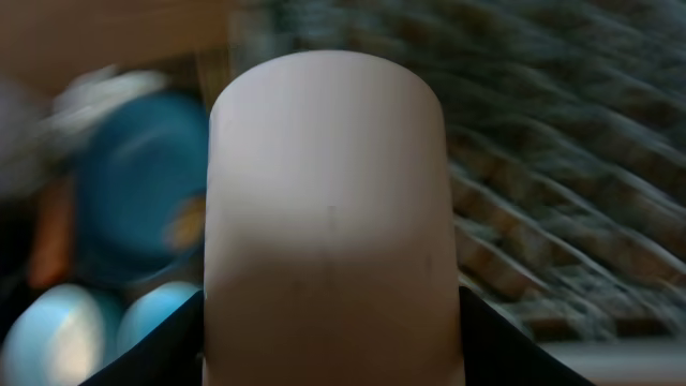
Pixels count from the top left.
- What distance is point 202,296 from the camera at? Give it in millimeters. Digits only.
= 90
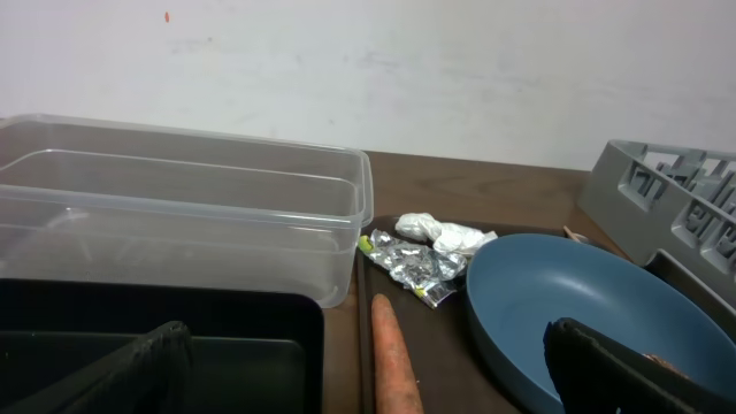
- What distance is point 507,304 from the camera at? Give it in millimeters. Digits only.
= 340
